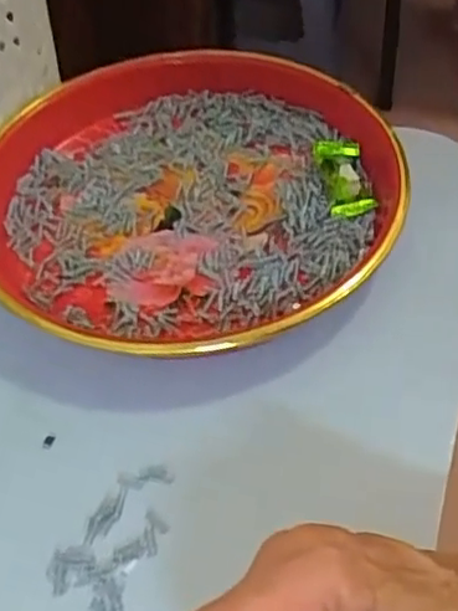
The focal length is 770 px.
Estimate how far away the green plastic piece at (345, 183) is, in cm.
40.7
